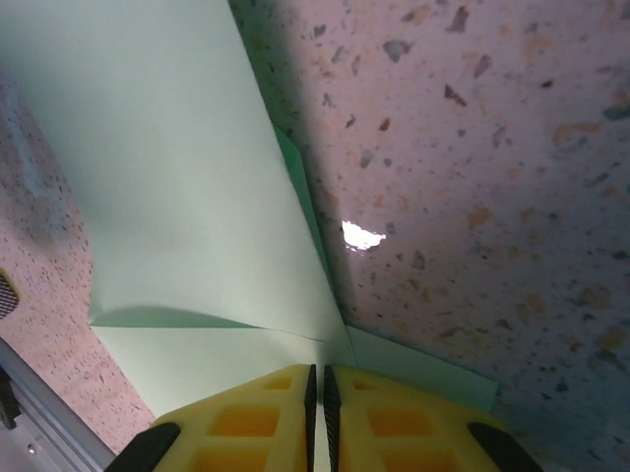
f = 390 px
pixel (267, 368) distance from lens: 107 mm
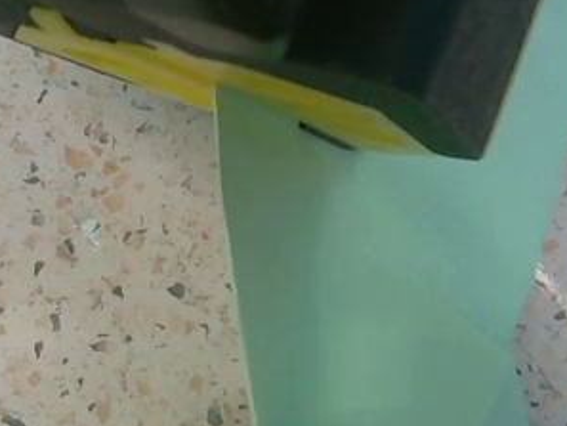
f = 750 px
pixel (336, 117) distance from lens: 78 mm
